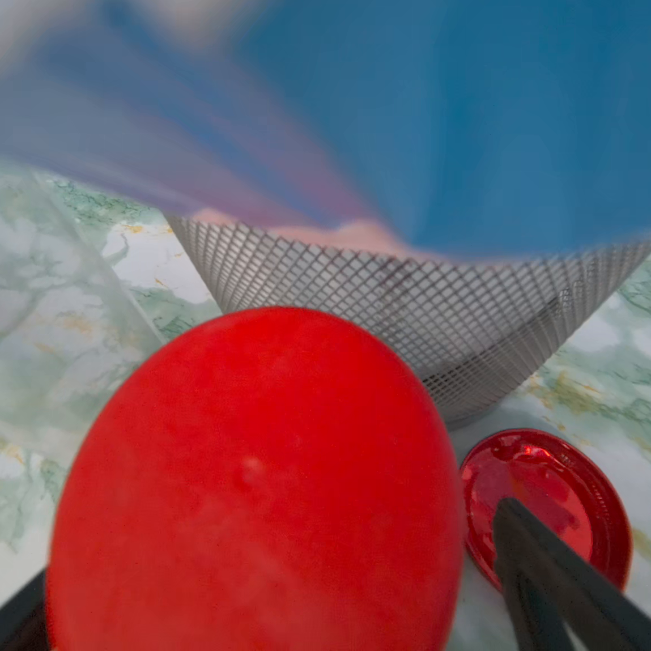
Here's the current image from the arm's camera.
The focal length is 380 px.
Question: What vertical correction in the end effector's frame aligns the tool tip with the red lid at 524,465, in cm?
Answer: Down 5.2 centimetres.

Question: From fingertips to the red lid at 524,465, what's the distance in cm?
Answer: About 12.9 centimetres.

